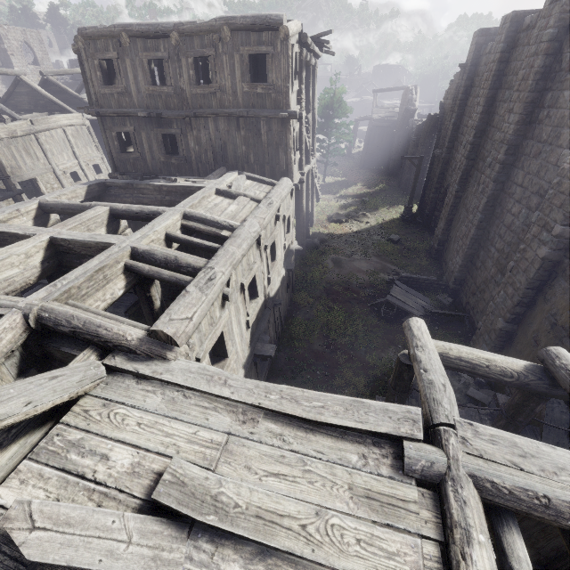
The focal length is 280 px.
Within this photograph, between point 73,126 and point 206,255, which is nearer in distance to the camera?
point 206,255

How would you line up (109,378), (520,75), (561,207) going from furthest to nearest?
(520,75) → (561,207) → (109,378)

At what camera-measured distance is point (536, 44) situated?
31.7 feet

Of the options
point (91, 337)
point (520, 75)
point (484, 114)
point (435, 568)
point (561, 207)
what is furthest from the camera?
point (484, 114)

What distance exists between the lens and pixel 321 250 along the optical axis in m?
18.1

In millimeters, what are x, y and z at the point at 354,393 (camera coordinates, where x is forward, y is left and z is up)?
(9727, -2386, -3693)

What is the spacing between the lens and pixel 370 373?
10.2m

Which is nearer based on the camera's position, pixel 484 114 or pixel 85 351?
pixel 85 351

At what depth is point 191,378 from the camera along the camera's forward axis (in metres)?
3.93

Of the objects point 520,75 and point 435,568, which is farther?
point 520,75

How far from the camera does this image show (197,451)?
321 cm

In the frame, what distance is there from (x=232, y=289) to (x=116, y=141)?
41.1ft

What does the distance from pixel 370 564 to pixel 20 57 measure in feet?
211

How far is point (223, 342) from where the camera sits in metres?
6.03

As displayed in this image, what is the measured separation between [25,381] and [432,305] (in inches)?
571

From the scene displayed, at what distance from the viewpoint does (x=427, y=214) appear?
21.4m

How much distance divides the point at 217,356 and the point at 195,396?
2.57 m

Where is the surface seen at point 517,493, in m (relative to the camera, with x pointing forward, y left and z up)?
(2.77, -2.25, -2.03)

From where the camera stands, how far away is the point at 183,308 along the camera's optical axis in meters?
4.56

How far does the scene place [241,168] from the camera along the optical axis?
43.6ft

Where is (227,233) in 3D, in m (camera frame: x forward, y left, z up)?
(7.72, 1.56, 1.39)

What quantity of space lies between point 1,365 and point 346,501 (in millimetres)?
4897

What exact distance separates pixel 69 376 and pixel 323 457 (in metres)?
3.22
